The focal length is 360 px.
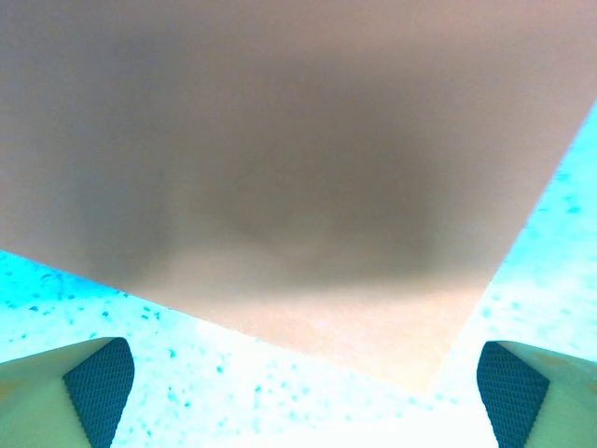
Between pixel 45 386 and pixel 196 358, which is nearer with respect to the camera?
pixel 45 386

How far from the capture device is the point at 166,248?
0.115 meters

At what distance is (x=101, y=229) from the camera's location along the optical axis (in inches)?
4.43

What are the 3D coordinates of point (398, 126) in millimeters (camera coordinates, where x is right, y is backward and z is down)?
(30, -107, -29)

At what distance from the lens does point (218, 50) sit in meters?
0.100

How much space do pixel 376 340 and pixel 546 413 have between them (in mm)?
61

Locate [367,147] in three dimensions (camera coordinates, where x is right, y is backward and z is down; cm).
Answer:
(2.1, -10.8, -2.3)

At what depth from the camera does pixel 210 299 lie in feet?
0.392

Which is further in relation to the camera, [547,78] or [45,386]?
[547,78]

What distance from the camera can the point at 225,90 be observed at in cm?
10.3

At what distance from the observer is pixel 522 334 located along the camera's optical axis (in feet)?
0.413

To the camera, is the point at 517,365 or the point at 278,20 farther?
the point at 278,20

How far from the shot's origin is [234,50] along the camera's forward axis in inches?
3.96

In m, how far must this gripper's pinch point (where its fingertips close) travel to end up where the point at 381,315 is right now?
0.040

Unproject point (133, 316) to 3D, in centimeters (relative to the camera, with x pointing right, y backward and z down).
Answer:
(-5.5, -12.0, 3.1)

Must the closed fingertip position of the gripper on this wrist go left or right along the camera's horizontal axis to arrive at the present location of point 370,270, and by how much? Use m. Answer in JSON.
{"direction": "right", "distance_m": 0.022}

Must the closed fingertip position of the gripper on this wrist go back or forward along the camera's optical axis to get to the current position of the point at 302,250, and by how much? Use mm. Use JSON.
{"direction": "forward", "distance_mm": 23}

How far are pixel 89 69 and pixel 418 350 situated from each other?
0.136 m

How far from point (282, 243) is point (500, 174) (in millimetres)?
71

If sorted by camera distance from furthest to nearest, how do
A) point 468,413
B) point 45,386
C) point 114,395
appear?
1. point 468,413
2. point 114,395
3. point 45,386

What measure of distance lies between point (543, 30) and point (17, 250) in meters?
0.170

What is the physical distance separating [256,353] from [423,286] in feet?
0.201

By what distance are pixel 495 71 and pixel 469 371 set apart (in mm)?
100

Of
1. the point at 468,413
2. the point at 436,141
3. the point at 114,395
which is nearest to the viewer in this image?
the point at 114,395

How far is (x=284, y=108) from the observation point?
10.5 cm

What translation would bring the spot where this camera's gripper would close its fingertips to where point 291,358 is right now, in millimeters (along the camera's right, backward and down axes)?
(-4, -33, 13)

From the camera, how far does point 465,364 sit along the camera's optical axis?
12.8 cm
